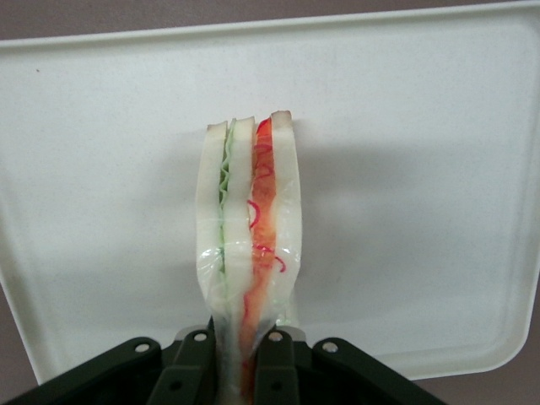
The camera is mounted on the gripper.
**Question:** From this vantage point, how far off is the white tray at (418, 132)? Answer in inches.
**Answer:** It's 8.4 in away.

